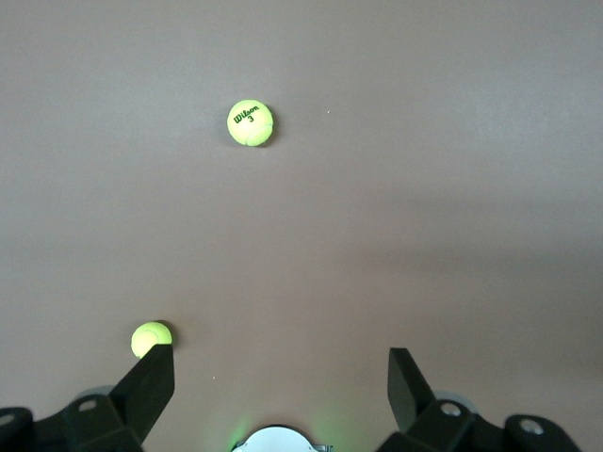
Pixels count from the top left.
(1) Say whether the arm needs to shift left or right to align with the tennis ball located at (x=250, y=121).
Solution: left
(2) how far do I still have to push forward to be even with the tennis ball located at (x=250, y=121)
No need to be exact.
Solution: approximately 387 mm
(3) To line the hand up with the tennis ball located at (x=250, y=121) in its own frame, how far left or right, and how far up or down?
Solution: left by 70 mm, then up by 187 mm
